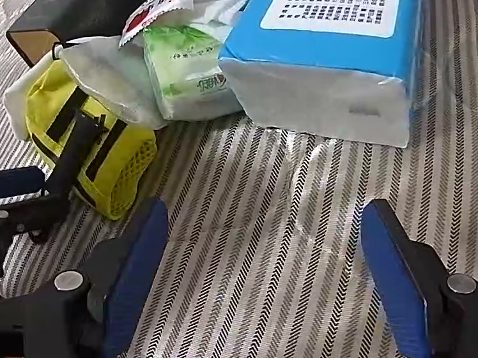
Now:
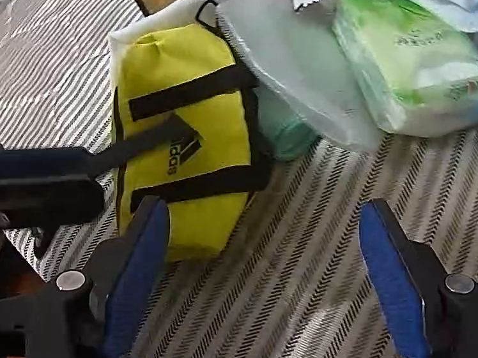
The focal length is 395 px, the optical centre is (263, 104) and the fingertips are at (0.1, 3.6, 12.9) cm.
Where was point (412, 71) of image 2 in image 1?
[181, 75]
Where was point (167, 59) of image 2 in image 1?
[52, 95]
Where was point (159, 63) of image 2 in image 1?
[48, 99]
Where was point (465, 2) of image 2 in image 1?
[231, 21]
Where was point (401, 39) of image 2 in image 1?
[176, 55]
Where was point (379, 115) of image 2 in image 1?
[162, 109]
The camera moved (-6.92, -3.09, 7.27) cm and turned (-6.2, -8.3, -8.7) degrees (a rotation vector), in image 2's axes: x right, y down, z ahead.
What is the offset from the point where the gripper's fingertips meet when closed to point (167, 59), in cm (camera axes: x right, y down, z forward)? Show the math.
Match in image 1: (52, 95)
Lens distortion: too large to triangulate
Depth ≈ 17.6 cm
Right of the camera ≈ -4.4 cm
Down from the camera ≈ -2.1 cm
Offset = (right, down, depth) - fingertips = (-4.4, -2.1, 17.6) - (0.1, 3.6, 12.9) = (-4.5, -5.7, 4.7) cm
Would the fingertips close on that exact spot? no
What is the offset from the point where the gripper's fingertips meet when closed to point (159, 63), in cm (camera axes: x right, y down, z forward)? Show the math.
Match in image 1: (48, 99)
Lens distortion: too large to triangulate
Depth ≈ 17.6 cm
Right of the camera ≈ -4.8 cm
Down from the camera ≈ -1.9 cm
Offset = (right, down, depth) - fingertips = (-4.8, -1.9, 17.6) - (0.1, 3.6, 12.9) = (-4.9, -5.5, 4.7) cm
Would the fingertips close on that exact spot? no
